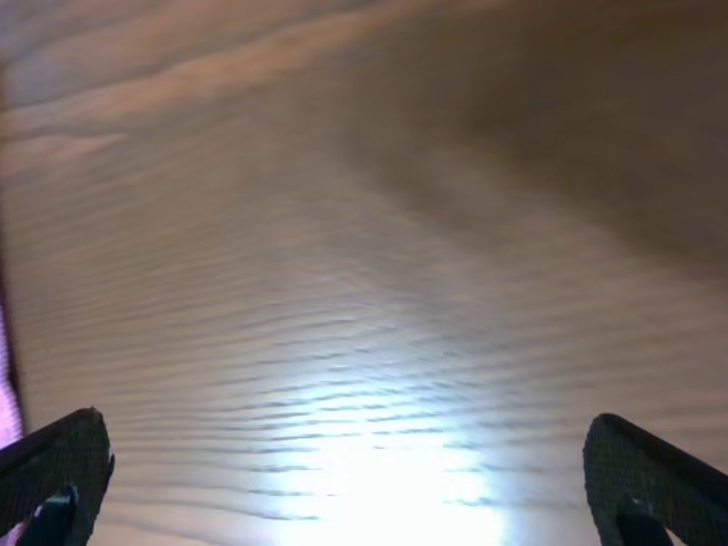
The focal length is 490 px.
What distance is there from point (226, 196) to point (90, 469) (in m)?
0.12

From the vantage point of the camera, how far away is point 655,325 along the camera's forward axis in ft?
0.49

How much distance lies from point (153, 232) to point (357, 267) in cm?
9.0

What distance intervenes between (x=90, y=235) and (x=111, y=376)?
0.06 m

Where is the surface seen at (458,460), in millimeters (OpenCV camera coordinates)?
(32, 64, 171)

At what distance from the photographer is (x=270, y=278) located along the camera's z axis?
0.19 meters

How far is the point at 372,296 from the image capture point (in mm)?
175

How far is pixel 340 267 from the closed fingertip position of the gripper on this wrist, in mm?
91

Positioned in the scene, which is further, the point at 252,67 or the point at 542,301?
the point at 252,67

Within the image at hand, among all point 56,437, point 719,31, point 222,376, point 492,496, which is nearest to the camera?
point 56,437

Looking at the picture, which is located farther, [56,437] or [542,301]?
[542,301]

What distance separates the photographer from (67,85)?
21.0 cm

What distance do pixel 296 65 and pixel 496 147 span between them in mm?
77

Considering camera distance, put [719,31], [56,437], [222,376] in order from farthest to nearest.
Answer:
[222,376] > [719,31] > [56,437]

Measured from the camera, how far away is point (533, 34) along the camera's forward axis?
152 millimetres

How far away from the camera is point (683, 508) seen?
67mm

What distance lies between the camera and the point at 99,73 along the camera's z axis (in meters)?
0.20

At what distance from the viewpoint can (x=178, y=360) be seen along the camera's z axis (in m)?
0.20

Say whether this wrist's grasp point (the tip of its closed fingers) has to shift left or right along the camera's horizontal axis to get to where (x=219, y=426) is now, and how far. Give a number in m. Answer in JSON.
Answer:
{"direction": "left", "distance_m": 0.055}

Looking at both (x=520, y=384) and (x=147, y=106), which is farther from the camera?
(x=147, y=106)

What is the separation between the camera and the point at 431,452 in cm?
17.3

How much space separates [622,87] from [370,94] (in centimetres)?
7.7

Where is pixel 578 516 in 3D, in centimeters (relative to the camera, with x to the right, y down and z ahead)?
(6.9, 7.8, 16.0)

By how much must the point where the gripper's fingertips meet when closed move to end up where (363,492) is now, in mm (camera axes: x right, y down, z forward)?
(4, 47, 88)

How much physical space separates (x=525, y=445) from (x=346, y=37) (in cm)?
15.1

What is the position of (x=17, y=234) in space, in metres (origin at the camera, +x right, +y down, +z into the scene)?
(-0.166, -0.019, 0.227)

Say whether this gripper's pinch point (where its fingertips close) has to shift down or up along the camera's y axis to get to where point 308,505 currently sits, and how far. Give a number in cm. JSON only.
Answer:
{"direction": "down", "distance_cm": 5.6}
